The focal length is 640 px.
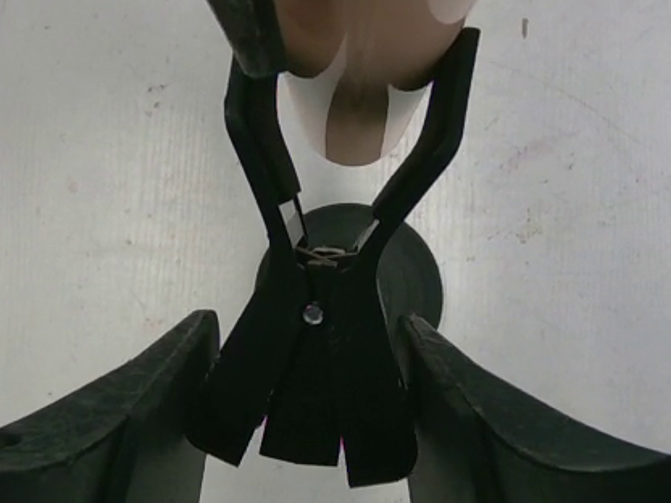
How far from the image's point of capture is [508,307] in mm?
375

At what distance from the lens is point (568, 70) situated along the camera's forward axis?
387 mm

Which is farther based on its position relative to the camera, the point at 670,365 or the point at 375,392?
the point at 670,365

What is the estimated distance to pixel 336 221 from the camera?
375 millimetres

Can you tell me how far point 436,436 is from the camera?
0.338 feet

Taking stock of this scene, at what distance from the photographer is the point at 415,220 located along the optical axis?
0.382 metres

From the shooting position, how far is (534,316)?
0.374m

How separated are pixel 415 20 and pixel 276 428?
0.075 metres

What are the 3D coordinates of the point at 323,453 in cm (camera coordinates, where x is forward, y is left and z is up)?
(11.7, 0.2, -3.7)

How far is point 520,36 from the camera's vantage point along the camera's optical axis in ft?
1.279

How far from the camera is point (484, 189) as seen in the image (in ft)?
1.254

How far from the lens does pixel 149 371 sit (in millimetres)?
103

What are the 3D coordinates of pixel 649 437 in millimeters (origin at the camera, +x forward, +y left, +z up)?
(365, -179, -107)

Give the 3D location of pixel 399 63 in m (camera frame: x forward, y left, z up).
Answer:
(0.084, -0.008, 0.025)

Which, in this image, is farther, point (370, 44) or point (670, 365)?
point (670, 365)

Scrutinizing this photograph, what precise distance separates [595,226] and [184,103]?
0.260 meters

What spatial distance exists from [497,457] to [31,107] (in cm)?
40.6

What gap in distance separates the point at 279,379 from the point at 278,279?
18mm

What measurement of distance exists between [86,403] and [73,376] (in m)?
0.322

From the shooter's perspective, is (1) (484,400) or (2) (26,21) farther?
(2) (26,21)

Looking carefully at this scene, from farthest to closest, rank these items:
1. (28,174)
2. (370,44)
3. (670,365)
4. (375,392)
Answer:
(28,174)
(670,365)
(375,392)
(370,44)

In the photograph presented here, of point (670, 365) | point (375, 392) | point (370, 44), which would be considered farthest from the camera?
point (670, 365)

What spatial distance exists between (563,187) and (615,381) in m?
0.116
